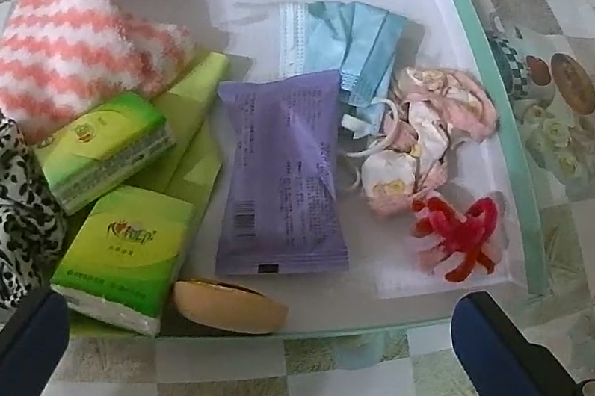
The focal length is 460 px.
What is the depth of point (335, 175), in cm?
21.7
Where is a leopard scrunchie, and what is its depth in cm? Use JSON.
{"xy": [13, 207], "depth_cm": 18.5}
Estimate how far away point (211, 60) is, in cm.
25.8
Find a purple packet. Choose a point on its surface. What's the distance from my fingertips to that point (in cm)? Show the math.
Where the fingertips would meet: at (260, 283), depth ≈ 12.9 cm
Purple packet: at (286, 169), depth ≈ 21.7 cm
Ahead = object depth − fingertip depth = 21.7 − 12.9 = 8.8 cm
Right of the fingertips ≈ 1.3 cm
Down from the fingertips ≈ -3.0 cm
Straight-line distance = √(ahead² + right² + down²) = √(8.8² + 1.3² + (-3.0)²) = 9.4 cm
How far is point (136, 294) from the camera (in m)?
0.17
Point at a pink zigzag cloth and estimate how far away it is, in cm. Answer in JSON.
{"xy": [81, 42], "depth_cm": 22.0}
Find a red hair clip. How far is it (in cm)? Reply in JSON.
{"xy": [458, 233], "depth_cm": 20.3}
